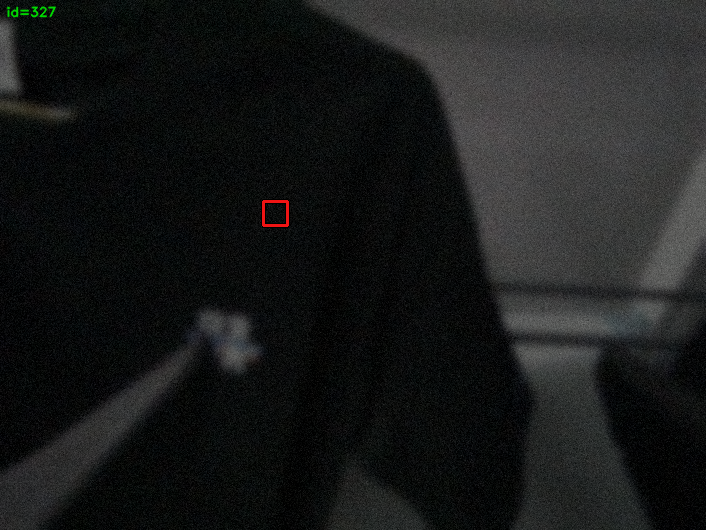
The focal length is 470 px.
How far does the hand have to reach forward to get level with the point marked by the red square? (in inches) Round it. About 6 inches
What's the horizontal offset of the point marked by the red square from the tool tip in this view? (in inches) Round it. 2 inches to the left
